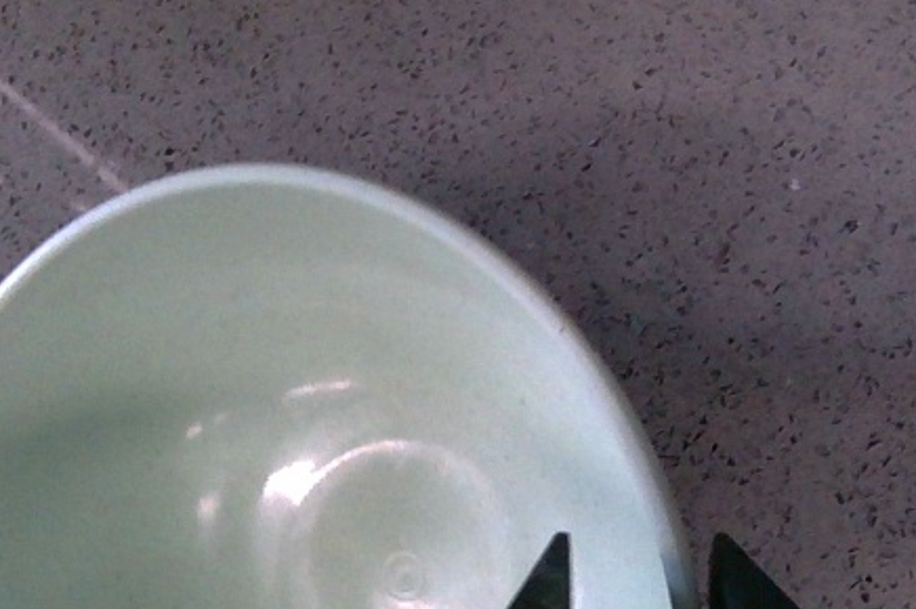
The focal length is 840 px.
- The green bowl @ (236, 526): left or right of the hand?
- Left
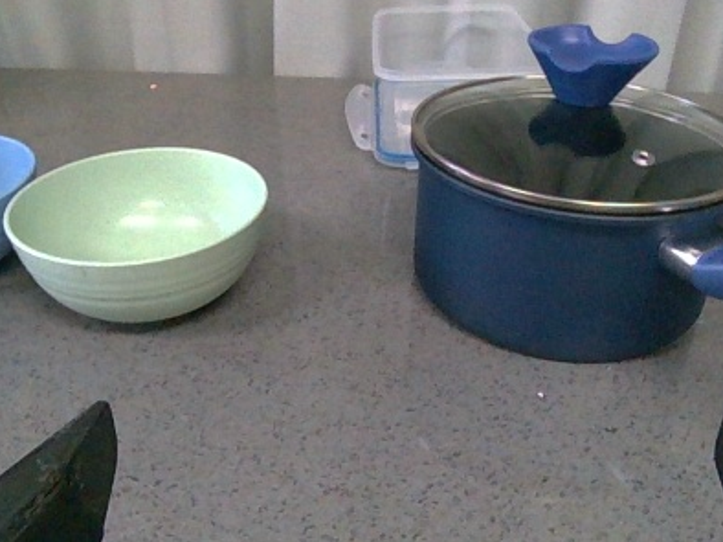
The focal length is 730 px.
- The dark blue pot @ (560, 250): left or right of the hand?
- Right
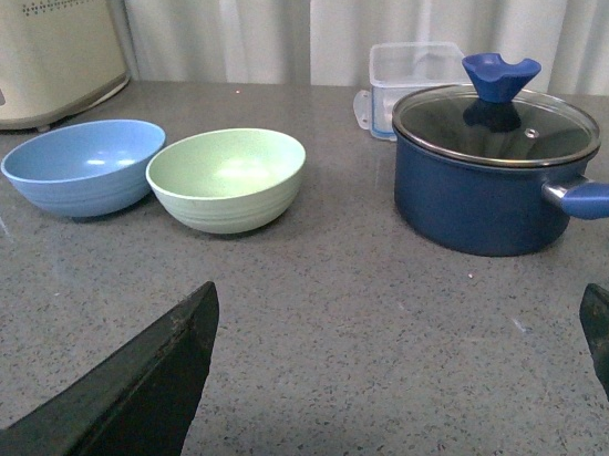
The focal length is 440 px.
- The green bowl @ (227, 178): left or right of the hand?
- Left
